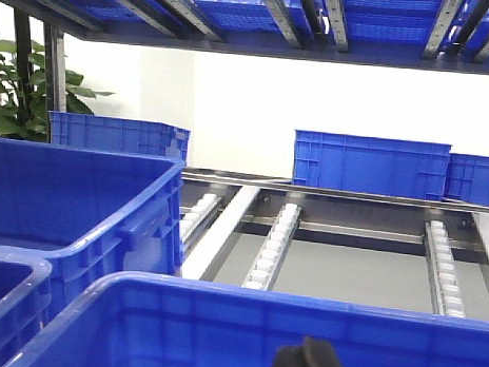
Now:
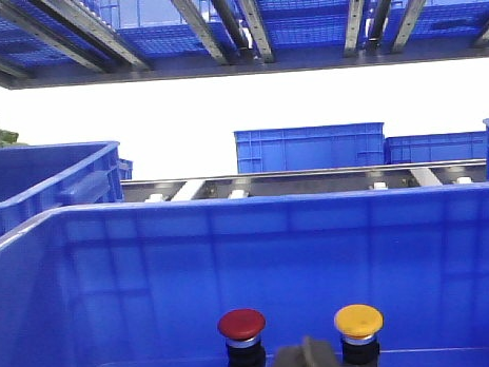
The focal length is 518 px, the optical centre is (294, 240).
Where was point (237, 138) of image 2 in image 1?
[298, 137]
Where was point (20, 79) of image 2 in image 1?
[94, 32]
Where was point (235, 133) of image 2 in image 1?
[297, 131]
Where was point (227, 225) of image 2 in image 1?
[282, 322]
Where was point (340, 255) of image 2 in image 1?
out of view
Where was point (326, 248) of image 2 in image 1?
[379, 363]
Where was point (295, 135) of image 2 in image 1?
[357, 143]
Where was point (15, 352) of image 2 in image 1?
out of view
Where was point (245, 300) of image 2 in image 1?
out of view
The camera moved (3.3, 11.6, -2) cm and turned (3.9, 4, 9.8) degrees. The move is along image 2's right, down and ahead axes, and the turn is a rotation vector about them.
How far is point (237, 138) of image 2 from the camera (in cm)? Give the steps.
Same point in image 1: (298, 137)
Lens distortion: small
With the camera's turn undone = (298, 137) rotated by (-3.9, -4, -9.8) degrees = (248, 177)
Parallax in y = 177 - 138 = 39 px
Pixels from centre = 177 - 240 = -63 px
Depth = (focal length * move down - pixels from centre * move ahead) / parallax = (518 * 11.6 - (-63) * (-2)) / 39 = (6008.8 - 126) / 39 = 5882.8 / 39 = 150.8 cm
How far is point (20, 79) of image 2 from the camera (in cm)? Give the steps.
Same point in image 1: (94, 32)
Lens distortion: small
With the camera's turn undone = (94, 32) rotated by (-3.9, -4, -9.8) degrees = (26, 106)
Parallax in y = 106 - 79 = 27 px
Pixels from centre = 106 - 240 = -134 px
Depth = (focal length * move down - pixels from centre * move ahead) / parallax = (518 * 11.6 - (-134) * (-2)) / 27 = (6008.8 - 268) / 27 = 5740.8 / 27 = 212.6 cm
